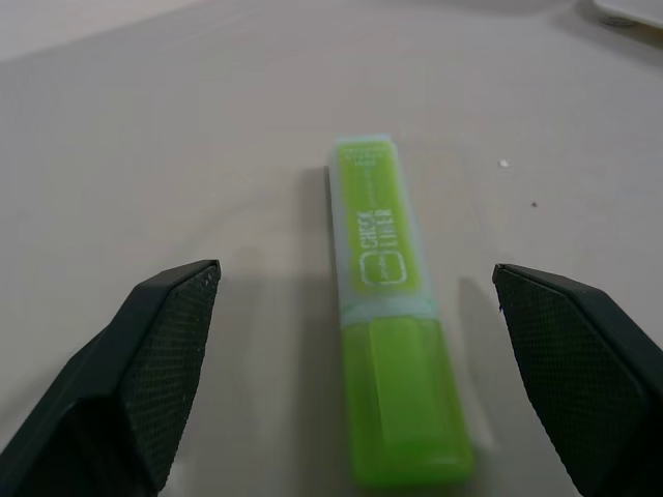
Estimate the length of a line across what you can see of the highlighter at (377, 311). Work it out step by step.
Actual span ≈ 2.4 cm
Edges: (340, 315), (437, 307)
Span in pixels = √((437 - 340)² + (315 - 307)²) = 97 px
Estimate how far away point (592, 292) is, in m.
0.07
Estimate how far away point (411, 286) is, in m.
0.10
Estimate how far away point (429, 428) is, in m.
0.08
